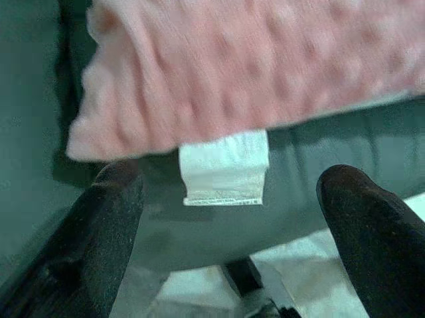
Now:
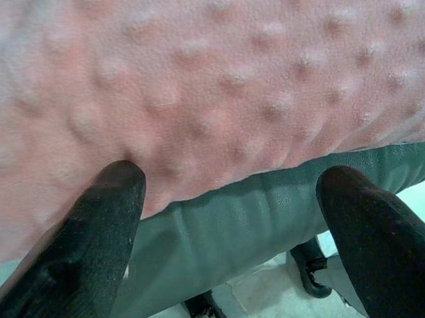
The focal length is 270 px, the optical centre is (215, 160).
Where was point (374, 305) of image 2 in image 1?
on the gripper
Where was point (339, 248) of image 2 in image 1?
on the gripper
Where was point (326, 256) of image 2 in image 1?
hidden
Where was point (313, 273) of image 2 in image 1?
hidden
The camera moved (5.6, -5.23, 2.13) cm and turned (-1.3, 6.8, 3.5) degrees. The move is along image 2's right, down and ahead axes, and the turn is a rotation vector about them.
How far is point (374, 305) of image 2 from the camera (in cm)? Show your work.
Same point in image 1: it moves with the camera, so can't triangulate
Estimated depth ≈ 7.2 cm
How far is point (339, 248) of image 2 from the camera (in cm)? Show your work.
Same point in image 1: it moves with the camera, so can't triangulate
Estimated depth ≈ 8.9 cm
